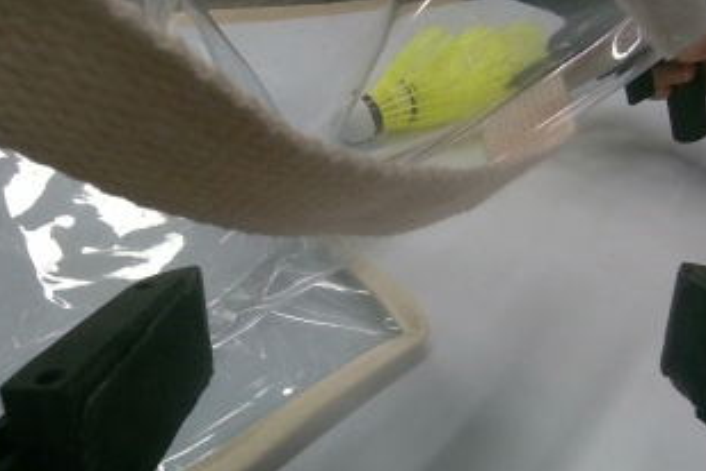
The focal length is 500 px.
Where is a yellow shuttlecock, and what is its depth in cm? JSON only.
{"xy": [451, 72], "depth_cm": 30.4}
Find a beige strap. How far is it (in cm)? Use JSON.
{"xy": [42, 67], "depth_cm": 4.5}
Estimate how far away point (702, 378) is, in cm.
8.4
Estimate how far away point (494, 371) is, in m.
0.184
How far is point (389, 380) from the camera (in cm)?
17.2
